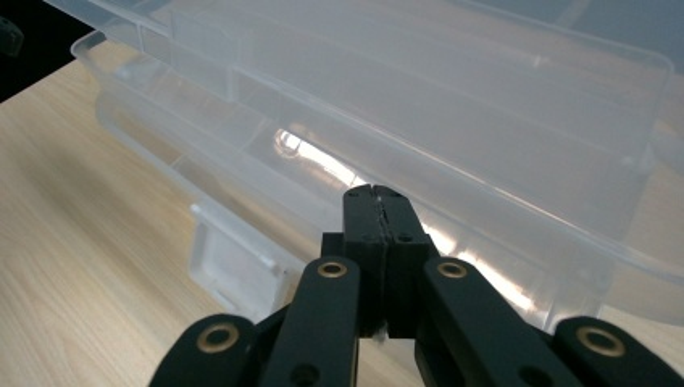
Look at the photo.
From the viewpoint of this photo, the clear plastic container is 329 mm away.
